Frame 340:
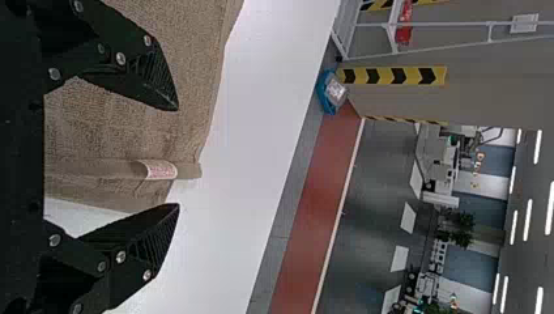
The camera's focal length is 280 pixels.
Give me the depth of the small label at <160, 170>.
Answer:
approximately 23 centimeters
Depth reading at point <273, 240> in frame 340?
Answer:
approximately 208 centimeters
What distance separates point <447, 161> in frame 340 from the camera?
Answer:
approximately 751 centimeters
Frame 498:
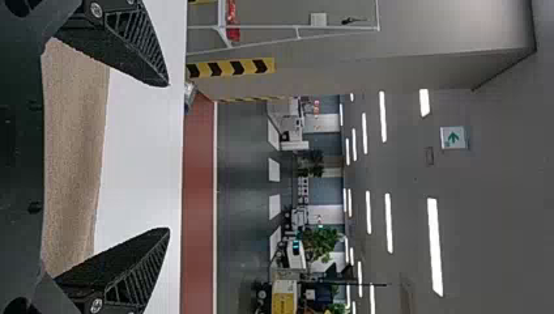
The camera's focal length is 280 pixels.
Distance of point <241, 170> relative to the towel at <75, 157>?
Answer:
approximately 419 centimeters
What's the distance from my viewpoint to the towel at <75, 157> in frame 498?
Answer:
approximately 33 centimeters
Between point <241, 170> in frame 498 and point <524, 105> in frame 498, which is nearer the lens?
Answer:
point <524, 105> in frame 498
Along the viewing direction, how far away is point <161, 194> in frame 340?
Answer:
approximately 26 centimeters
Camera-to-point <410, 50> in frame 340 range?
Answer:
approximately 198 centimeters
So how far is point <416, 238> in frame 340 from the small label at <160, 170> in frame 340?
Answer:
approximately 932 centimeters
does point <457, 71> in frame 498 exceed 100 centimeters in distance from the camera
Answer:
yes
